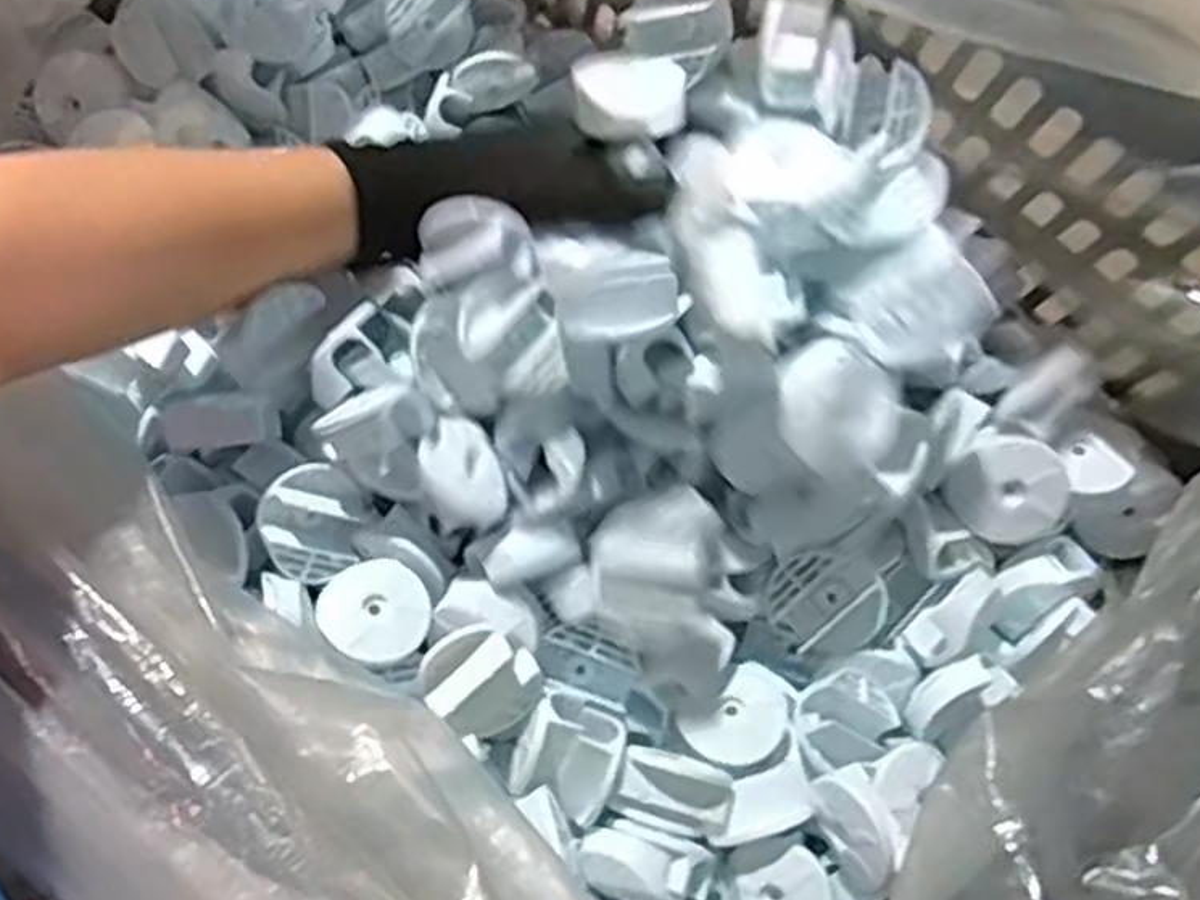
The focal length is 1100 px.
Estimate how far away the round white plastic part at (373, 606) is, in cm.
45.7
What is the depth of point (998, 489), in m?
0.48
